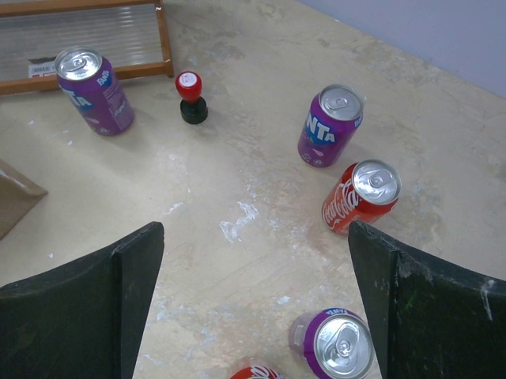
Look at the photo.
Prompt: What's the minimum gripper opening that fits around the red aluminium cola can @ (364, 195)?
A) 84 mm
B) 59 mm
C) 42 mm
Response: B)

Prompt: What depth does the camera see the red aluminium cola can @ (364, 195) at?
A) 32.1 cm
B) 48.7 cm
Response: A)

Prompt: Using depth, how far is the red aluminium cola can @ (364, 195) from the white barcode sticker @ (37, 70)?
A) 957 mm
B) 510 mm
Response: B)

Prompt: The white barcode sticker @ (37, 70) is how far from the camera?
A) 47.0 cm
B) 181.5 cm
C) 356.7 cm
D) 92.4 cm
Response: A)

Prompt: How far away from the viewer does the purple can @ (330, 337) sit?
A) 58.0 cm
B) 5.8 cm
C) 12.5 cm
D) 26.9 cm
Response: D)

